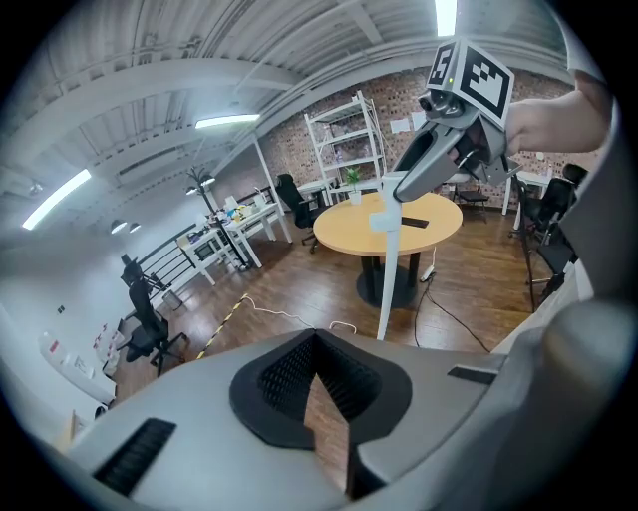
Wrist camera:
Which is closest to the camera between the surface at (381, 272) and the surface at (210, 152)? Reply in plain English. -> Out of the surface at (381, 272) and the surface at (210, 152), closest to the camera is the surface at (381, 272).
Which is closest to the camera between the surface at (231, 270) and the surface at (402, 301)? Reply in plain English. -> Out of the surface at (231, 270) and the surface at (402, 301), closest to the camera is the surface at (402, 301).
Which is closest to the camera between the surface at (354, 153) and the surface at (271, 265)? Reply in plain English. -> Out of the surface at (354, 153) and the surface at (271, 265), closest to the camera is the surface at (271, 265).
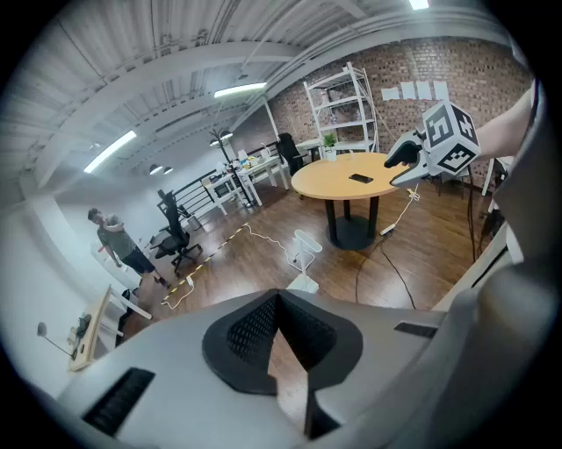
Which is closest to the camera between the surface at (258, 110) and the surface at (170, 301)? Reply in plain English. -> Out of the surface at (258, 110) and the surface at (170, 301), closest to the camera is the surface at (170, 301).
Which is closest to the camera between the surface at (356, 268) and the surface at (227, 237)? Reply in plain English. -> Out of the surface at (356, 268) and the surface at (227, 237), closest to the camera is the surface at (356, 268).
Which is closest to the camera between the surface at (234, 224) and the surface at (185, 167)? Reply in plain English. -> Out of the surface at (234, 224) and the surface at (185, 167), closest to the camera is the surface at (234, 224).
